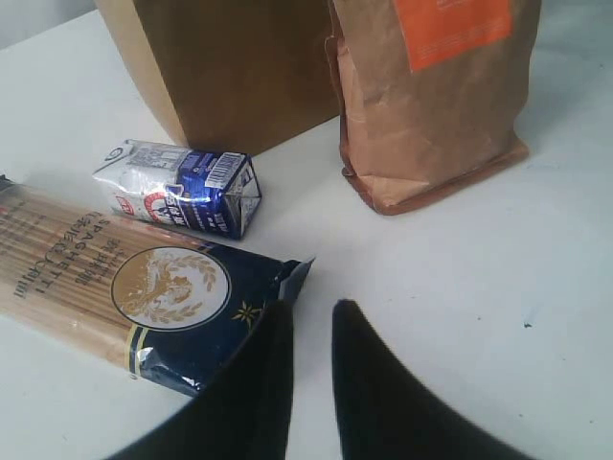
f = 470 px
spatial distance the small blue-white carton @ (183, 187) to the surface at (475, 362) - 19.3 cm
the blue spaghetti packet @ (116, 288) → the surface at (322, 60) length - 21.1 cm
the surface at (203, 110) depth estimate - 32.6 cm
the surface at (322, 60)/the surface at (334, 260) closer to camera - The surface at (334, 260)
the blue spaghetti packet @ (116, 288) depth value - 26.7 cm
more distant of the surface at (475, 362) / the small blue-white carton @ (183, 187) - The small blue-white carton @ (183, 187)
